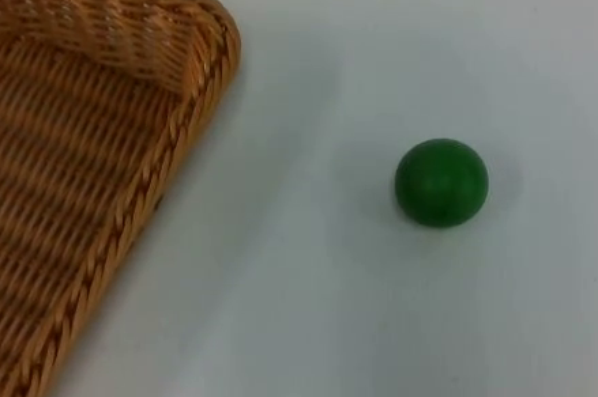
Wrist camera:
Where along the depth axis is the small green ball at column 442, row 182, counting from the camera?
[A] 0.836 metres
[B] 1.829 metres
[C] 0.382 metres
C

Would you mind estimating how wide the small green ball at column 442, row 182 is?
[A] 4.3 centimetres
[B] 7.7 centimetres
A

